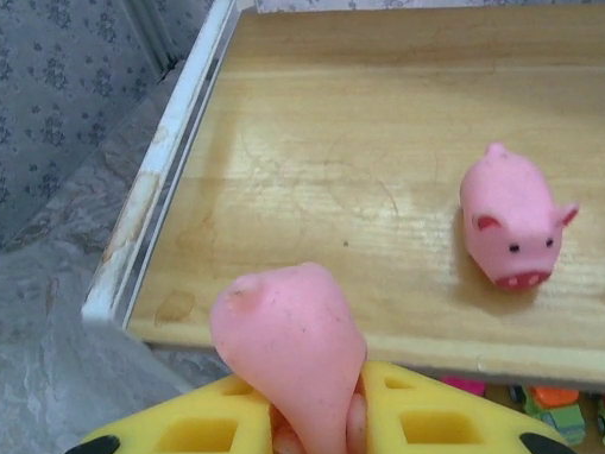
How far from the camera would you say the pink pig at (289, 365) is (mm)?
~73 mm

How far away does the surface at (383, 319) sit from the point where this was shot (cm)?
~16 cm

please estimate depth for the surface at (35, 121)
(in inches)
~27 in

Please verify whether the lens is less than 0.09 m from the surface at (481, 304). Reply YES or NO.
NO

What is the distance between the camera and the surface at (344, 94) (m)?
~0.22 m

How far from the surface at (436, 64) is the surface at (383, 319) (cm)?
~14 cm

